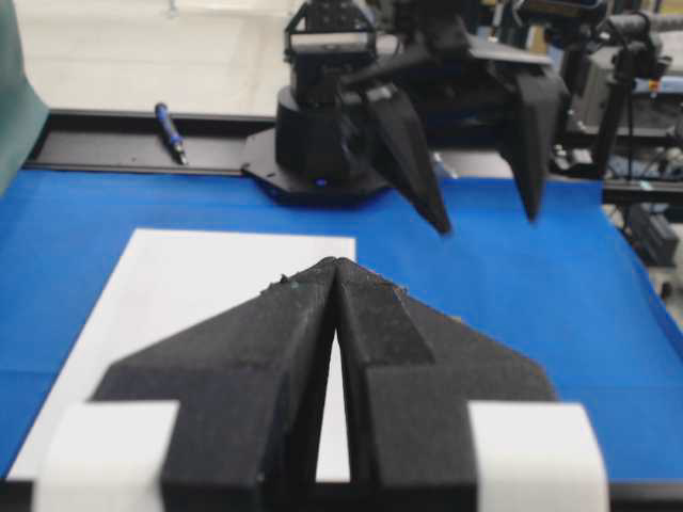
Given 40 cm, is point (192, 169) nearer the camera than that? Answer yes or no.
no
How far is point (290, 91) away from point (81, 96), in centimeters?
approx. 245.9 cm
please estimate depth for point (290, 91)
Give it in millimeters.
approx. 780 mm
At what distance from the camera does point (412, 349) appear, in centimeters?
approx. 7.2 cm
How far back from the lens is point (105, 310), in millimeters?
approx. 121 mm
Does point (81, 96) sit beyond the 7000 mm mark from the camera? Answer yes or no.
no
